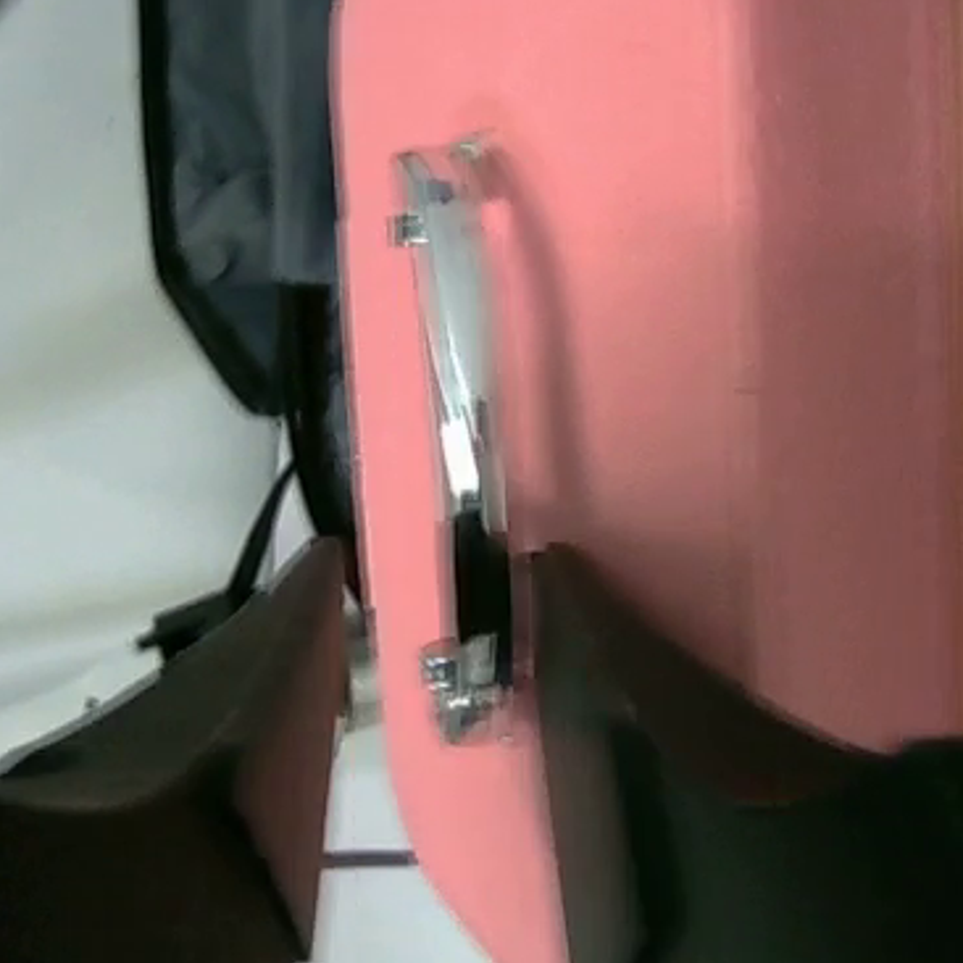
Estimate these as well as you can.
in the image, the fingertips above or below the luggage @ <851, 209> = below
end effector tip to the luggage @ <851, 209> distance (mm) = 72
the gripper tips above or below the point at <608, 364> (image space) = below
